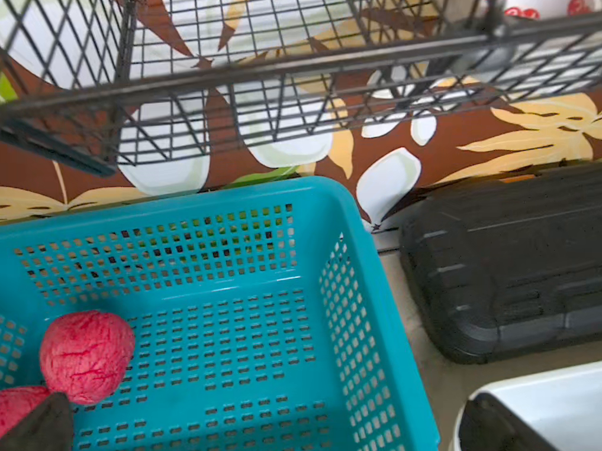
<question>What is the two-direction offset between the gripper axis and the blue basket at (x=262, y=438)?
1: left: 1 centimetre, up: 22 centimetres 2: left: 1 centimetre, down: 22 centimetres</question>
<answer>2</answer>
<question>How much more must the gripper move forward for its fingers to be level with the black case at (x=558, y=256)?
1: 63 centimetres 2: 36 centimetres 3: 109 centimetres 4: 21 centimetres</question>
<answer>4</answer>
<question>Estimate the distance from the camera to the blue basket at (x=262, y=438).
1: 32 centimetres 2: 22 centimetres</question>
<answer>1</answer>
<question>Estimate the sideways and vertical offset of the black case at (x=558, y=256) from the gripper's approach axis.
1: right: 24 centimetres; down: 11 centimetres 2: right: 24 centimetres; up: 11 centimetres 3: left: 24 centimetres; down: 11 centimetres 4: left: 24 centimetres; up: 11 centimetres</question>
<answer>1</answer>
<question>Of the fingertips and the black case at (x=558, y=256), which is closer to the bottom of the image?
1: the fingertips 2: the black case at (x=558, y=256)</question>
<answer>1</answer>
